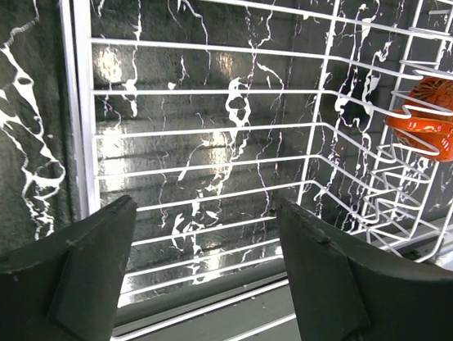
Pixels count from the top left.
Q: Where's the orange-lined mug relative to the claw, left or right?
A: right
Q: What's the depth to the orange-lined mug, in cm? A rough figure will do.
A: 28
